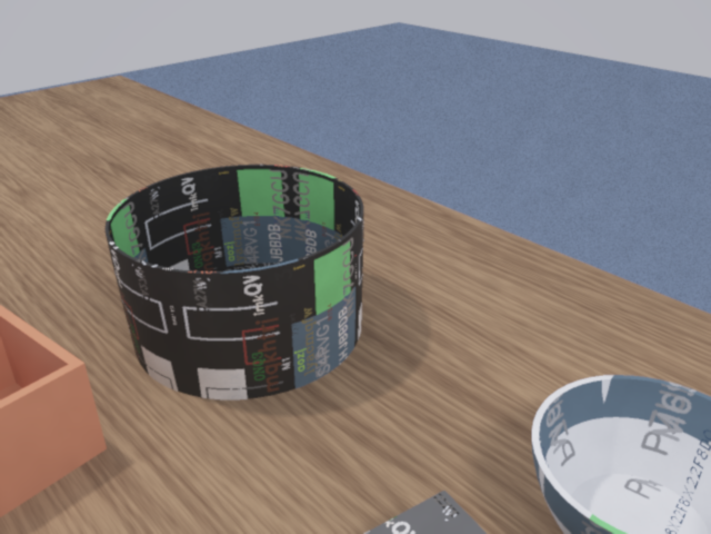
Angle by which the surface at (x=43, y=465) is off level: 90 deg
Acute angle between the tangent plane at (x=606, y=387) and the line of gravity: 7 deg
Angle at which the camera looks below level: 29 deg
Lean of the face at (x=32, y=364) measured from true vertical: 0 deg
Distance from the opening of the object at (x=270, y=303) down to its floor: 83 millimeters
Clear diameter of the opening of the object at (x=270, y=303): 161 millimeters
